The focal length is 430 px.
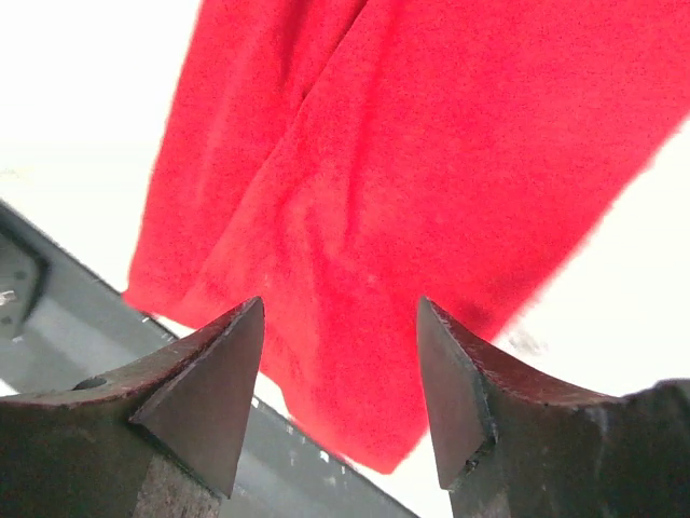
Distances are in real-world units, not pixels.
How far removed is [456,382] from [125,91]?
8.95 inches

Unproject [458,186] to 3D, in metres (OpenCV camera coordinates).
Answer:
(0.047, -0.031, 0.188)

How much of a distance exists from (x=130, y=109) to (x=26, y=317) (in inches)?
6.70

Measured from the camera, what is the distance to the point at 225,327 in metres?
0.113

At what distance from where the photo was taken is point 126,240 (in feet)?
0.816

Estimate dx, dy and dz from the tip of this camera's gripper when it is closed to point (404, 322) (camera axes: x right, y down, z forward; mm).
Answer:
(30, 14, 59)

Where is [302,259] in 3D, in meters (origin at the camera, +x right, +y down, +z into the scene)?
(-0.025, 0.001, 0.205)

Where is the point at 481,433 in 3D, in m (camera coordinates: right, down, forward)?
(0.022, 0.030, 0.072)

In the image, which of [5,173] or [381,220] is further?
[5,173]

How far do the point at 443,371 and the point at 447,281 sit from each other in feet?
0.337

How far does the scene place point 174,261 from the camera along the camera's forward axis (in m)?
0.228

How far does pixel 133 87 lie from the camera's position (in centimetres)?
22.2

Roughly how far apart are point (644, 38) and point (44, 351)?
37.5 cm

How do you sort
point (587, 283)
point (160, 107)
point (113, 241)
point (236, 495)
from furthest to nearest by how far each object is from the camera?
point (236, 495), point (113, 241), point (160, 107), point (587, 283)

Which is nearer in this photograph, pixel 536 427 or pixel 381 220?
pixel 536 427

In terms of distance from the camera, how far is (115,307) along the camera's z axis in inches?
10.36

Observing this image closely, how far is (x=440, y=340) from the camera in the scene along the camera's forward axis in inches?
4.20

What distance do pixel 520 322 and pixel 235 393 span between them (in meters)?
0.138

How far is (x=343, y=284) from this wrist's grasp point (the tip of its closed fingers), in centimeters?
5.8

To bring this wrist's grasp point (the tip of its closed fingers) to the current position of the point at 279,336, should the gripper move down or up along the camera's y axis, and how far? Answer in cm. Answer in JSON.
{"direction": "down", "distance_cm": 2.2}

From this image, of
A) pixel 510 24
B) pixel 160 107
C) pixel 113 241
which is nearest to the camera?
pixel 510 24

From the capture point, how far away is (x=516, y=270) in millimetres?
190

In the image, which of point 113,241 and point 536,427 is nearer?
point 536,427

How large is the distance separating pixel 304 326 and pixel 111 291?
0.451 ft

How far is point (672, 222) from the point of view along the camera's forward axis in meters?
0.170

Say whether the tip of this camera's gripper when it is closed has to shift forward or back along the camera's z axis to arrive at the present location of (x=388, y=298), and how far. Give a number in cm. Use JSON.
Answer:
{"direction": "forward", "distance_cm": 6.0}

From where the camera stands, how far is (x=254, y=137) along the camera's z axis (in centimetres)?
20.0
